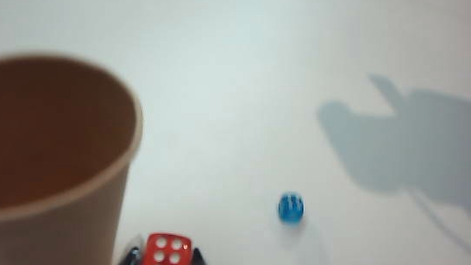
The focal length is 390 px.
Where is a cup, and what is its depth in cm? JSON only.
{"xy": [28, 138], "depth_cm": 17.2}
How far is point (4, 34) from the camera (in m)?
0.321
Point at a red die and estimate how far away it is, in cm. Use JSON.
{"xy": [166, 259], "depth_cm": 9.4}
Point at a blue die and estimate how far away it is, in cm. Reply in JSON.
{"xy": [292, 205], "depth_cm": 22.3}
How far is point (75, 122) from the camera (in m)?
0.171
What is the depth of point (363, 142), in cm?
28.7
